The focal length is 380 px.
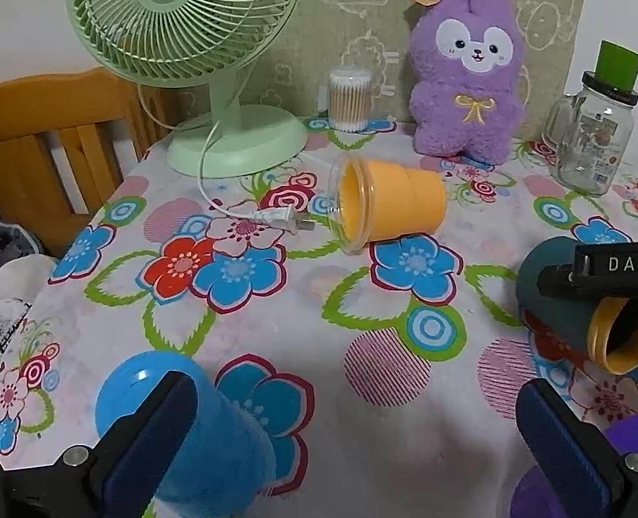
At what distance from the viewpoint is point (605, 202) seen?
1.222ft

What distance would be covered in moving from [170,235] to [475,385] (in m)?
0.280

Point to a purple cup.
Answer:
(557, 517)

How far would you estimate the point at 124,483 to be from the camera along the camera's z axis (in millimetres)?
67

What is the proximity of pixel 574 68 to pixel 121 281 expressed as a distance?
609 mm

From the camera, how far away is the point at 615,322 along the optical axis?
179mm

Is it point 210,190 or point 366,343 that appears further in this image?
point 210,190

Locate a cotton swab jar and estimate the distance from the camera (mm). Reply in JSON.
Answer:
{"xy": [349, 99], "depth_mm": 451}

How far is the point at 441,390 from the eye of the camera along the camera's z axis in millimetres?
217

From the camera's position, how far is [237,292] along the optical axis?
282 mm

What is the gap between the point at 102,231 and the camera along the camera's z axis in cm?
34.1

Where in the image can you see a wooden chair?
(35,139)

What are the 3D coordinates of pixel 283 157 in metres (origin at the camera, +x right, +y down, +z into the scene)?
(-0.041, -0.114, 0.420)

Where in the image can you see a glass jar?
(597,137)

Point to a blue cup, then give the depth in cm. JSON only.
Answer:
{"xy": [208, 454], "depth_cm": 13.1}

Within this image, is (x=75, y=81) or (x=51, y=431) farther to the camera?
(x=75, y=81)

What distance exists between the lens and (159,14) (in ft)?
0.807

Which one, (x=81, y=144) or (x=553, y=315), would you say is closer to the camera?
(x=553, y=315)

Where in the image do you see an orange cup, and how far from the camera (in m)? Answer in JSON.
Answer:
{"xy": [389, 205], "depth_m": 0.271}

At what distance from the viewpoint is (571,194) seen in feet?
1.248

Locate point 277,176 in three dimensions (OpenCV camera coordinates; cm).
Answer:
(-4.5, -8.8, 40.1)

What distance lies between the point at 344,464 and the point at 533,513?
0.104m

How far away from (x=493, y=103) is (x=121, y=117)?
20.44 inches
